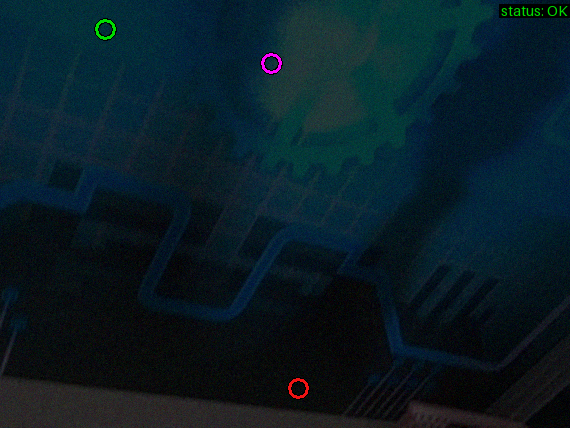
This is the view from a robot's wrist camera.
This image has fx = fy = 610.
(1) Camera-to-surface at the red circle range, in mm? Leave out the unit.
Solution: 838
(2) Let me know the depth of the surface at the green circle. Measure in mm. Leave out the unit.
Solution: 482
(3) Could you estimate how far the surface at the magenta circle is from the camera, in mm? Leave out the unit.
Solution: 547
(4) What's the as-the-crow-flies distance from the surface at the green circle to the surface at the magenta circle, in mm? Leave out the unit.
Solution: 147
